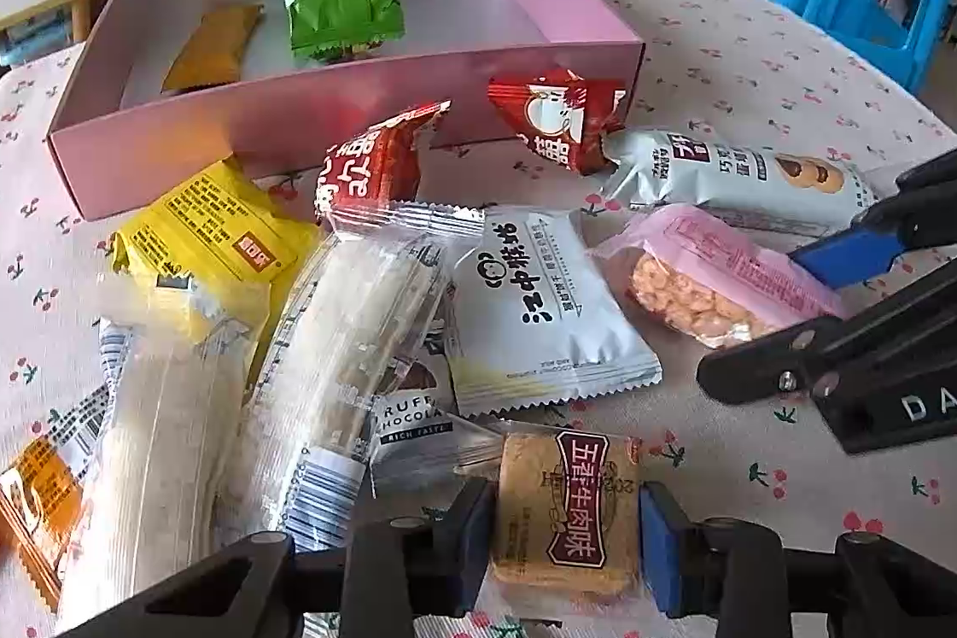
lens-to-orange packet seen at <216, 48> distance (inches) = 10.5
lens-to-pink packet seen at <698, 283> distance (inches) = 7.6
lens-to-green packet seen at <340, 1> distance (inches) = 10.1
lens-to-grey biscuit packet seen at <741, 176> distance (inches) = 9.2
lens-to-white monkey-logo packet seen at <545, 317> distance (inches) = 7.5
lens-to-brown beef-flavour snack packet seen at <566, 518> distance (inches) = 5.6
